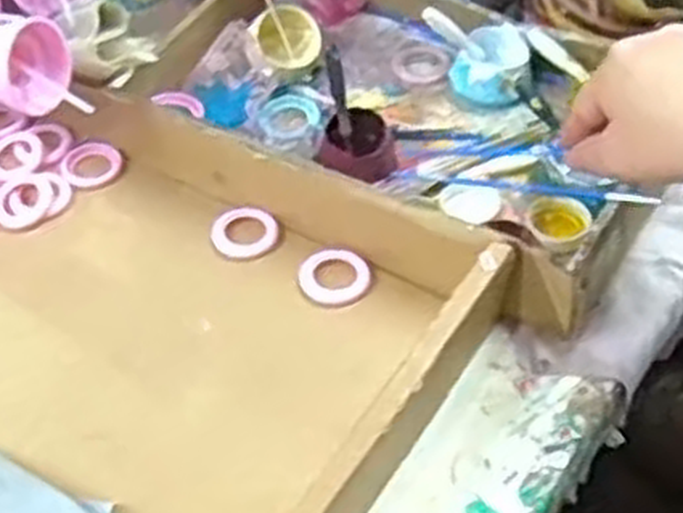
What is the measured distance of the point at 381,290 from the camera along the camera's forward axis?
1.806 ft

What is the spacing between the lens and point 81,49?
57.6 cm

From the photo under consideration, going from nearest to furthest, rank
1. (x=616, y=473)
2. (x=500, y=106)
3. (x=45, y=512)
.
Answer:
(x=45, y=512) < (x=500, y=106) < (x=616, y=473)

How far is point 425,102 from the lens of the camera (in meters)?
0.653

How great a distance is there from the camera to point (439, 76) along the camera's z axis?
66.2 cm

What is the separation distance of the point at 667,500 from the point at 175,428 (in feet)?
2.081

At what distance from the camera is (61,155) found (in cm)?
61.7

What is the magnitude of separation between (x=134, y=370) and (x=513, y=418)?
19.0 cm

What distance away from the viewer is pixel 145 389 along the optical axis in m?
0.502

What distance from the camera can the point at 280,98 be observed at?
642 millimetres

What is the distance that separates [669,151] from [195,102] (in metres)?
0.289

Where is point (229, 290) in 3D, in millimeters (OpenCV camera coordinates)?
(-61, 18, 545)

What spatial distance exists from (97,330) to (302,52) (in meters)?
0.235

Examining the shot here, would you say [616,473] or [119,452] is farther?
[616,473]

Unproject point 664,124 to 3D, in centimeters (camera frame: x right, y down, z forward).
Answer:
(13.1, -5.3, 44.6)

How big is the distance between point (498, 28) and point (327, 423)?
11.16 inches

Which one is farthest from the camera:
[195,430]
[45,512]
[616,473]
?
[616,473]

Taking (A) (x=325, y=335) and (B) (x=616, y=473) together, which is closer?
(A) (x=325, y=335)

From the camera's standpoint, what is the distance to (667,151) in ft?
1.469

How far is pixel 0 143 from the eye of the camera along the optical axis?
624 millimetres

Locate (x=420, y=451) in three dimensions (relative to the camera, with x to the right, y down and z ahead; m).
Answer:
(0.037, 0.093, 0.489)

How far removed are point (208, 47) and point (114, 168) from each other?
0.327ft

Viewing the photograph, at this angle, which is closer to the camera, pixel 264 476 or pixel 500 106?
pixel 264 476
